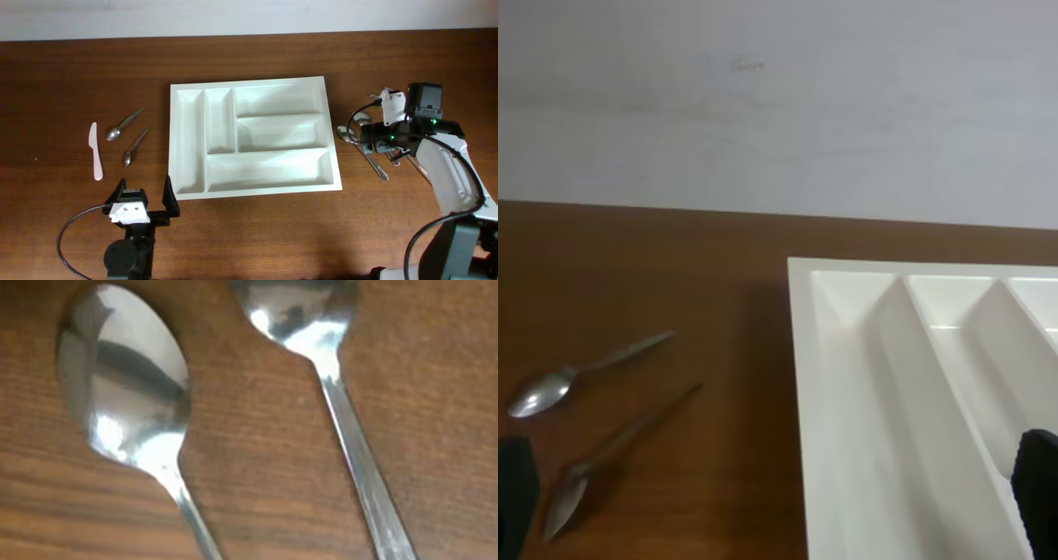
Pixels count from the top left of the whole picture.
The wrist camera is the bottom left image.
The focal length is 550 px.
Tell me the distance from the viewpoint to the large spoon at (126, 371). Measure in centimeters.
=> 18.9 centimeters.
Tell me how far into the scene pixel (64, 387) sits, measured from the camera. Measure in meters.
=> 0.189 meters.
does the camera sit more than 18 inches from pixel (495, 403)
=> No.
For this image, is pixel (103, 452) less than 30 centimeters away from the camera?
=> Yes.
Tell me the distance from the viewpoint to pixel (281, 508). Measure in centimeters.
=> 19.0 centimeters.
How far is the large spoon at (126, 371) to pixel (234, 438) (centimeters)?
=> 4.3 centimeters.
